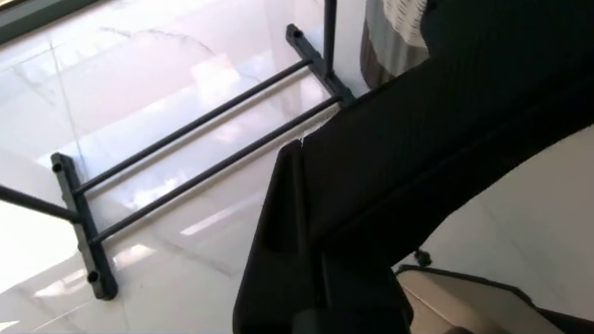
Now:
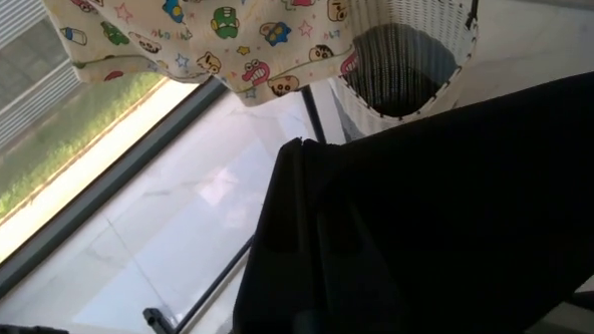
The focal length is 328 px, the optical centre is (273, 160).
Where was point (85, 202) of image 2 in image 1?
[27, 10]
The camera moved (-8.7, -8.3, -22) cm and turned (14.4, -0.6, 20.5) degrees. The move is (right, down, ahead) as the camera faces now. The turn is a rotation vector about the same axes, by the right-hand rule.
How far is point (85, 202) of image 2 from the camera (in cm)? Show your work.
Match in image 1: (27, 10)
Lens distortion: small
With the camera's turn undone = (27, 10) rotated by (-14.4, 0.6, -20.5) degrees = (22, 187)
Parallax in x = 22 - 85 = -63 px
Pixels from centre = 22 - 273 = -251 px
Depth = (focal length * move right - pixels from centre * move ahead) / parallax = (328 * (-8.7) - (-251) * (-22)) / (-63) = (-2853.6 - 5522) / (-63) = -8375.6 / (-63) = 132.9 cm
